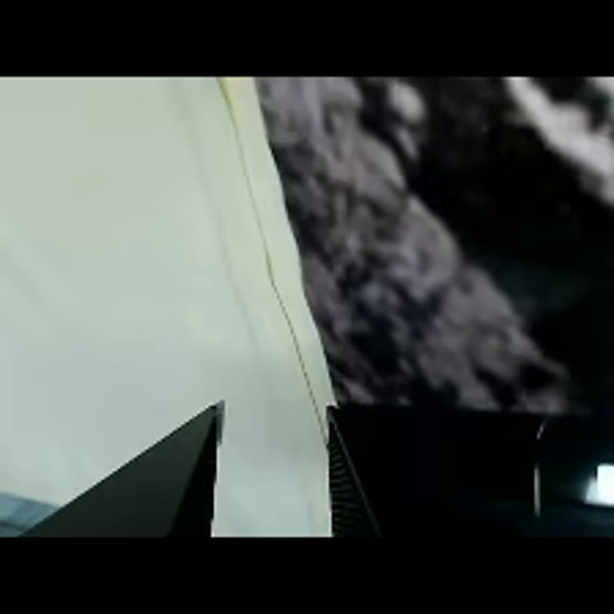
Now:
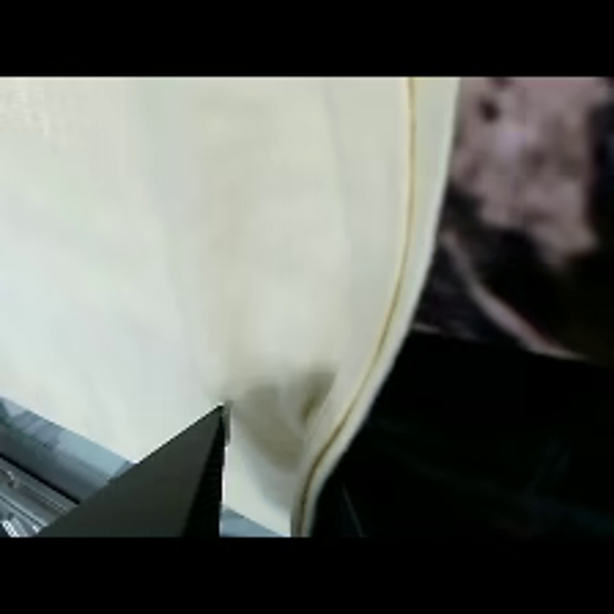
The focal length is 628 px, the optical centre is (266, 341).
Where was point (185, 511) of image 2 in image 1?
on the gripper
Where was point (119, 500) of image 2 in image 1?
on the gripper
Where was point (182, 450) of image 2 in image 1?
on the gripper
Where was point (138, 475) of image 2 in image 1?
on the gripper
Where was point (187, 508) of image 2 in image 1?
on the gripper
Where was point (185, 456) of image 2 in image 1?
on the gripper
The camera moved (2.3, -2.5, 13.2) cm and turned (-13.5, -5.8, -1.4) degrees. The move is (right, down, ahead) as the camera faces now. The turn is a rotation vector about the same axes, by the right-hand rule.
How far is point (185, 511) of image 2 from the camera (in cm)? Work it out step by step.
Match in image 1: it moves with the camera, so can't triangulate
Depth ≈ 13.8 cm
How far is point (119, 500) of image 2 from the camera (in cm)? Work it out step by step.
Match in image 1: it moves with the camera, so can't triangulate
Depth ≈ 13.1 cm
